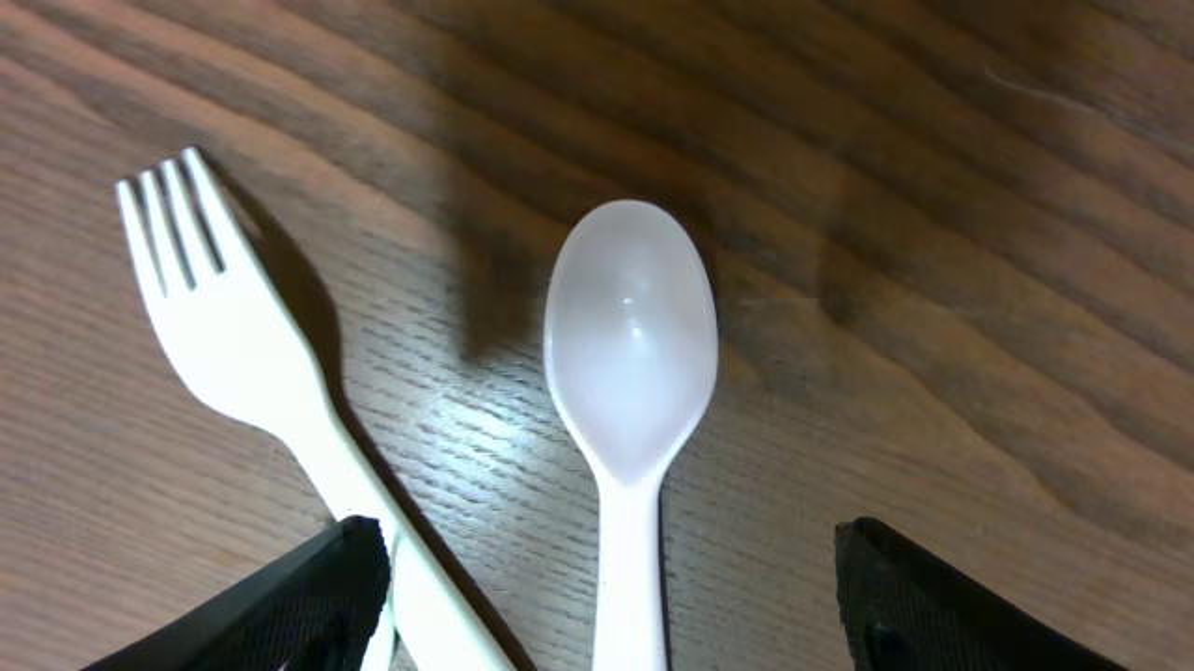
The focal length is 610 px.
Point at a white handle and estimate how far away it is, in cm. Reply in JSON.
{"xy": [620, 569], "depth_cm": 13.9}
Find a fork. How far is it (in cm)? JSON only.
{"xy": [230, 336], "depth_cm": 12.1}
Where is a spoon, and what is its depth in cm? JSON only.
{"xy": [627, 319], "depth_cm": 11.7}
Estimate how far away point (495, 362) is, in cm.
12.7
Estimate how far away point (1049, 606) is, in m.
0.143
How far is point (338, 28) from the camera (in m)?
0.107
